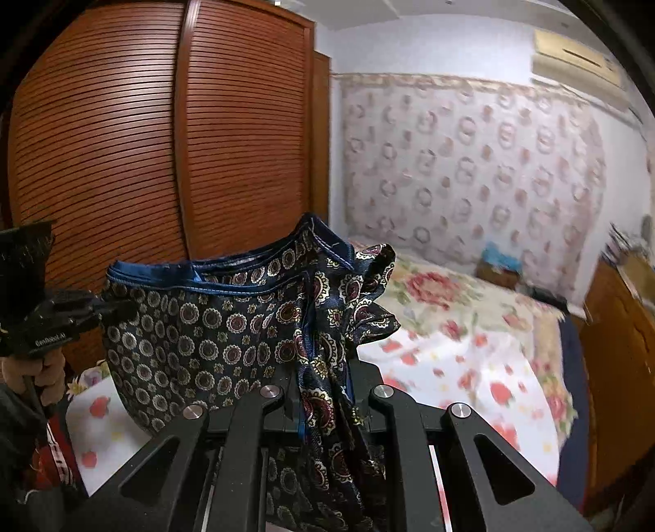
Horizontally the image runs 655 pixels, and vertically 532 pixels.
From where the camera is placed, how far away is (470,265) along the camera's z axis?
1904 millimetres

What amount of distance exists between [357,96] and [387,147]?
0.581 meters

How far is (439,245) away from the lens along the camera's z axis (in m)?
2.011

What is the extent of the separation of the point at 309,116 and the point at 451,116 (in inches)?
46.16

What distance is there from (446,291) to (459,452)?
1242 millimetres

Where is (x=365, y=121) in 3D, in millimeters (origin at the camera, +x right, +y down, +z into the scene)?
(338, -1389, 1918)

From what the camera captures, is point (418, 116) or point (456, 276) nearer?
point (456, 276)

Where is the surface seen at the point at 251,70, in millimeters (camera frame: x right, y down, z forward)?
(-330, -904, 789)

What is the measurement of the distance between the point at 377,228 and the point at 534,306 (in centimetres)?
155.8

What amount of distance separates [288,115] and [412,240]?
59.31 inches

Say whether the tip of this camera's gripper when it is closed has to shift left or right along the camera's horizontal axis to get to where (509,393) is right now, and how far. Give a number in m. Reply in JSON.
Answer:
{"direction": "right", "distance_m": 0.476}

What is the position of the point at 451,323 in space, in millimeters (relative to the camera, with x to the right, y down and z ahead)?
(510, 184, 950)

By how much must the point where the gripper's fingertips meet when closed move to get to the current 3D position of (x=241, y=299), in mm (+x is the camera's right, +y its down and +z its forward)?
(-62, -22, 45)

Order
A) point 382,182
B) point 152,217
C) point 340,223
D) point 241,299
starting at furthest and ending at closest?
point 340,223 → point 382,182 → point 152,217 → point 241,299

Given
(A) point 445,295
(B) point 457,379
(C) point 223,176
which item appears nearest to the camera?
(B) point 457,379

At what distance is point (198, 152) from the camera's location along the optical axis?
78.4 centimetres

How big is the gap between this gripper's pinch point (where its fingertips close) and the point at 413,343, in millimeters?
661

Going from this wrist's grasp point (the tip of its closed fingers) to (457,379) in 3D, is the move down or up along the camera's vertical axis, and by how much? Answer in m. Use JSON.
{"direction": "down", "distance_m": 0.228}

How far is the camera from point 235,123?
864 mm

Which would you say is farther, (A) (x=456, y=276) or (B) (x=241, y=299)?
(A) (x=456, y=276)

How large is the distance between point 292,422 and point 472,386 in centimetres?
64.3

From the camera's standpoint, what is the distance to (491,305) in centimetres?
105.4

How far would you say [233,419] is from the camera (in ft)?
0.227

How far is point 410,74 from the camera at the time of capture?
150.4 centimetres

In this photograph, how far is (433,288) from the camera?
3.910ft

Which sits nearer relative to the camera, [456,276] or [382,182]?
[456,276]

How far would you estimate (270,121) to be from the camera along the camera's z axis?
39.58 inches
